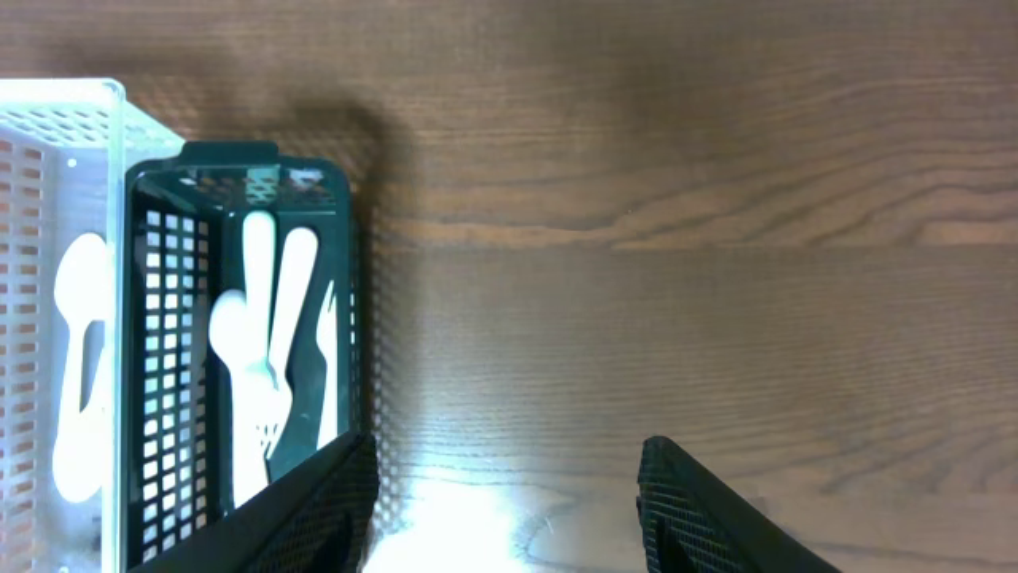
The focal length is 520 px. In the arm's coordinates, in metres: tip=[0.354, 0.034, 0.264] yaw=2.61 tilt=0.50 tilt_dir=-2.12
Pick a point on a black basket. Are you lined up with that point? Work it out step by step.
Black basket: pixel (196, 191)
Spot straight below the gripper: (502, 358)
Offset right in the picture ≈ -0.189 m
Offset up in the picture ≈ 0.106 m
Picture right, in the arm's axes = (cos(yaw), sin(yaw)) = (cos(2.61), sin(2.61)) = (-0.862, 0.507)
Picture up, in the arm's axes = (-sin(yaw), cos(yaw)) = (-0.507, -0.862)
Move = offset right * picture right + offset up * picture up = -0.189 * (-0.862, 0.507) + 0.106 * (-0.507, -0.862) = (0.109, -0.187) m
Target = tip + move = (0.354, 0.034) + (0.109, -0.187) = (0.463, -0.153) m
Distance to move = sqrt(0.109^2 + (-0.187)^2) = 0.216 m
Lined up (within 0.02 m)? 0.216 >= 0.02, so no
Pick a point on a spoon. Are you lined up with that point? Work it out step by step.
Spoon: pixel (83, 287)
Spot straight below the gripper: (502, 358)
Offset right in the picture ≈ -0.296 m
Offset up in the picture ≈ 0.049 m
Picture right, in the arm's axes = (cos(yaw), sin(yaw)) = (cos(2.61), sin(2.61)) = (-0.862, 0.507)
Picture up, in the arm's axes = (-sin(yaw), cos(yaw)) = (-0.507, -0.862)
Move = offset right * picture right + offset up * picture up = -0.296 * (-0.862, 0.507) + 0.049 * (-0.507, -0.862) = (0.230, -0.192) m
Target = tip + move = (0.354, 0.034) + (0.230, -0.192) = (0.584, -0.158) m
Distance to move = sqrt(0.230^2 + (-0.192)^2) = 0.300 m
Lined up (within 0.02 m)? 0.300 >= 0.02, so no
